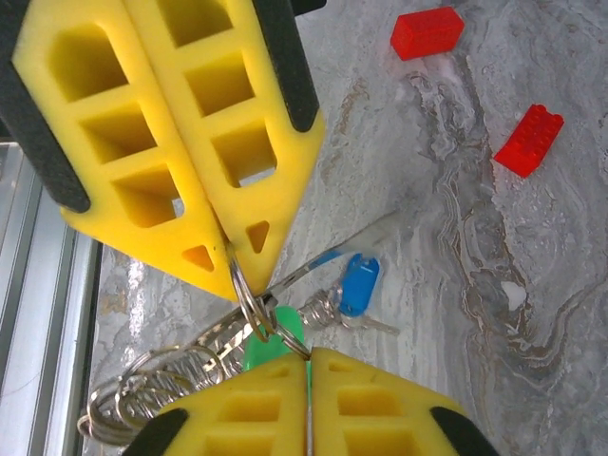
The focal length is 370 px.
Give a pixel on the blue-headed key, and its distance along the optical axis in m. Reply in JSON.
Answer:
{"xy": [360, 283], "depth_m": 0.254}

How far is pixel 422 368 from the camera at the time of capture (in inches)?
9.56

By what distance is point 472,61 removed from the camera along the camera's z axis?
14.78 inches

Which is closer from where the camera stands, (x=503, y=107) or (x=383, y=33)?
(x=503, y=107)

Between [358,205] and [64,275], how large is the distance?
0.707ft

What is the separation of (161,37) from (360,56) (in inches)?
13.43

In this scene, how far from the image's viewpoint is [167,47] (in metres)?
0.062

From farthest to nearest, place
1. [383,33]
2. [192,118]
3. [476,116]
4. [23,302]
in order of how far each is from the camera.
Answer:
1. [383,33]
2. [476,116]
3. [23,302]
4. [192,118]

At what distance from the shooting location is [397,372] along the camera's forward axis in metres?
0.240

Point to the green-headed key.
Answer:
[276,340]

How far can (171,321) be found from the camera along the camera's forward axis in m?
0.241

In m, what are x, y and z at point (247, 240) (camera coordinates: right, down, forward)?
(-0.012, 0.003, 0.075)

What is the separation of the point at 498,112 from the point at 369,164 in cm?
14.6

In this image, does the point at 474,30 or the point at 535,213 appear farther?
the point at 474,30

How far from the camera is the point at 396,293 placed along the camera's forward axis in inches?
10.37

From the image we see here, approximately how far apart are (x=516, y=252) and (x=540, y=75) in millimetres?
211

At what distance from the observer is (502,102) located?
0.354 m

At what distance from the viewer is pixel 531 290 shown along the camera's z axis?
273 mm

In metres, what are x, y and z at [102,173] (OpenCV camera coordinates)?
(-0.036, -0.010, 0.066)
